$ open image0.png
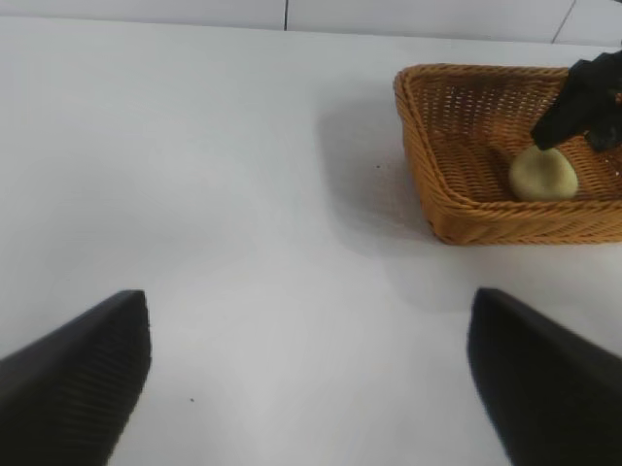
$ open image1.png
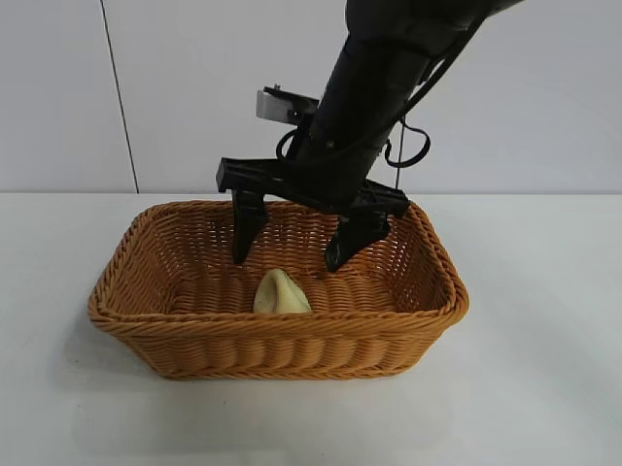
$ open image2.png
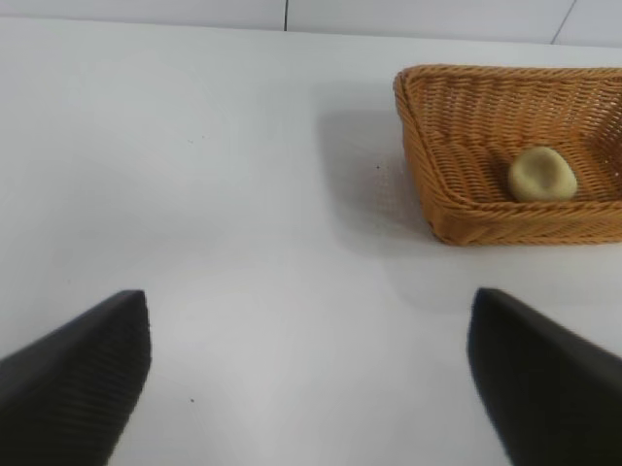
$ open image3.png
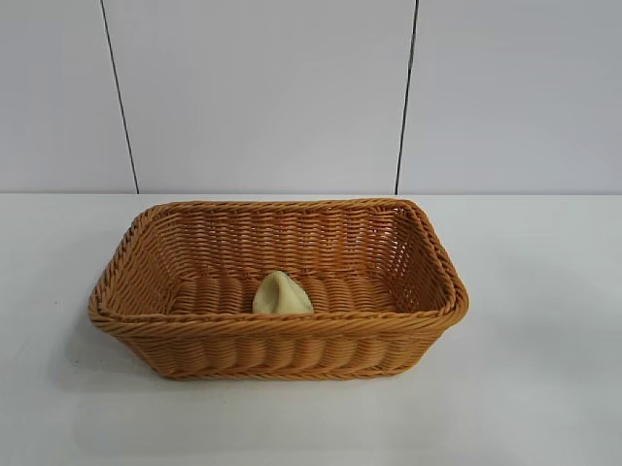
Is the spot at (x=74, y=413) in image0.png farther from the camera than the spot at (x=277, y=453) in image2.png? No.
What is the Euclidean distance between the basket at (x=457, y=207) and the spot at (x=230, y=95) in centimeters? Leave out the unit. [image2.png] 31.0
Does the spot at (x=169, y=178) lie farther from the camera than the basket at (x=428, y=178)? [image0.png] Yes.
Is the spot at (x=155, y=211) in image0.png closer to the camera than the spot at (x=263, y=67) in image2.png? Yes.
